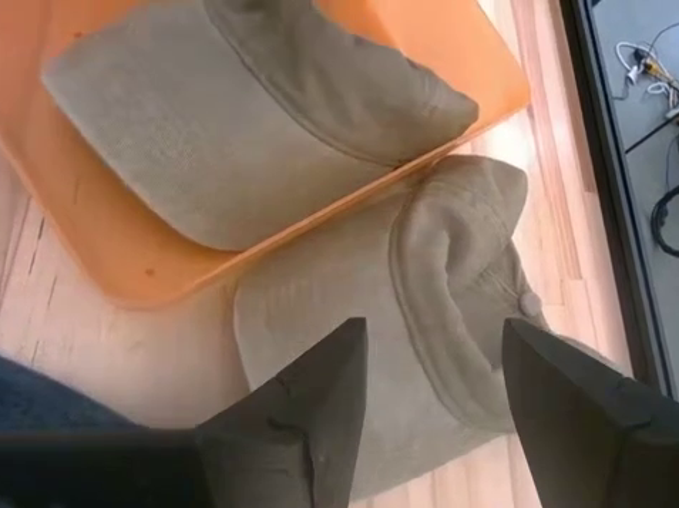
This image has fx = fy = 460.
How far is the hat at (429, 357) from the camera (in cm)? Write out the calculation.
Actual span ≈ 13.3 cm
Edge pixels: (352, 214), (477, 444)
Apparent span = sqrt((477 - 352)^2 + (444 - 214)^2) = 262 px
Depth = focal length * actual span / apparent span = 460 * 13.3 / 262 = 23.4 cm
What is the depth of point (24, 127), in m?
0.205
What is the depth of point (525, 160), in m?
0.365
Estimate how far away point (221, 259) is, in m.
0.223
